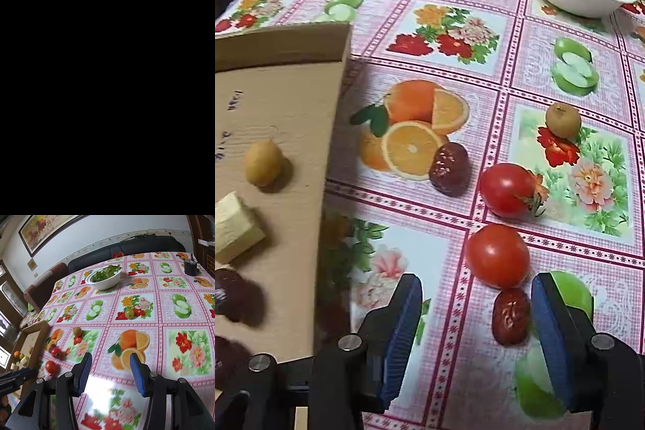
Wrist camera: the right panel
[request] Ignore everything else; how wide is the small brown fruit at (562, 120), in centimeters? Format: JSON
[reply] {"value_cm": 2.7}
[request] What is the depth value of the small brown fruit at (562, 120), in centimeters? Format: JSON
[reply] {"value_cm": 21.5}
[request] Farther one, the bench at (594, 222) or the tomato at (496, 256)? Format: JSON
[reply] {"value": "bench"}
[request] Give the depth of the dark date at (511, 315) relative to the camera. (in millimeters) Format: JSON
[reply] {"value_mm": 151}
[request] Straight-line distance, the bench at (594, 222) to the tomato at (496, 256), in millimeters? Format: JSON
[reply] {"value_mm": 85}
